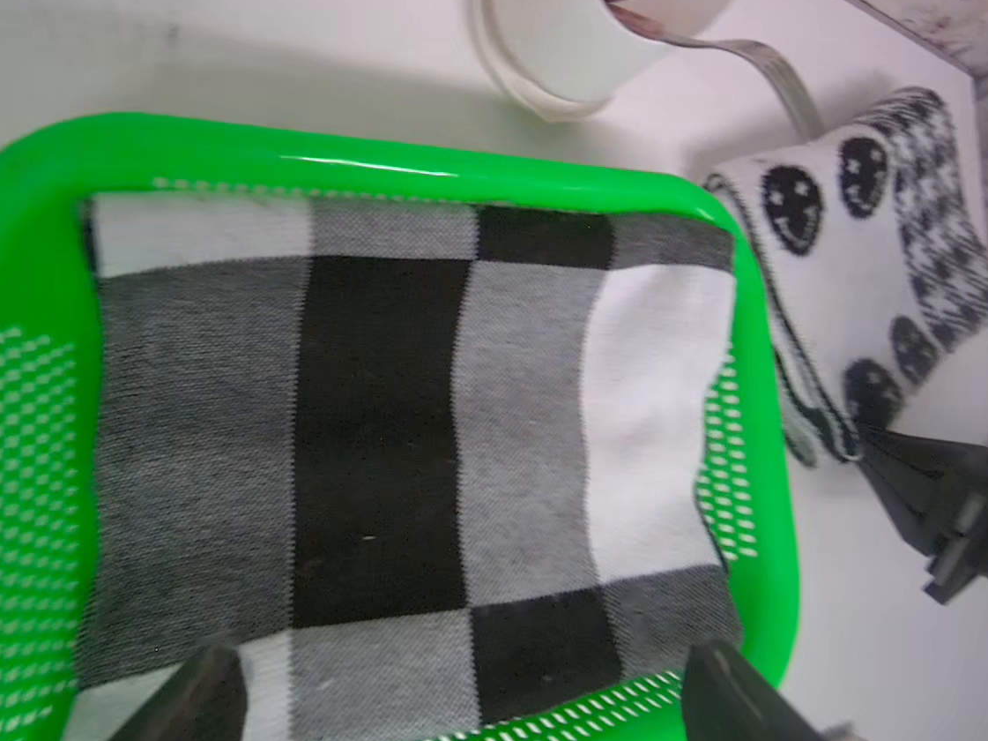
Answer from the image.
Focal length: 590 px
With respect to the fingers, the green basket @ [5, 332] is located on the left.
Measured along the approach axis, the fingertips are short of the green basket by 12 cm.
